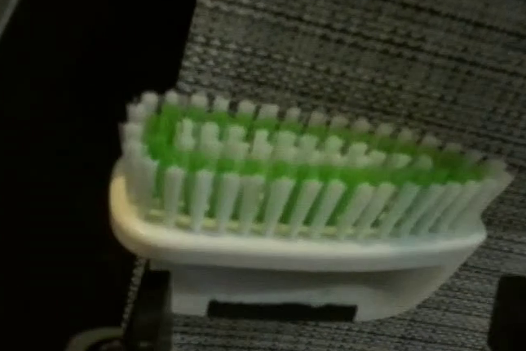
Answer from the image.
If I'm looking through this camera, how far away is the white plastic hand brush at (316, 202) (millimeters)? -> Roughly 146 mm from the viewpoint.
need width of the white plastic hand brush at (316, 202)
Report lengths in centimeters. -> Somewhere near 5.5 cm.
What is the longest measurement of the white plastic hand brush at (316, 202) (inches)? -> It measures roughly 4.0 in.
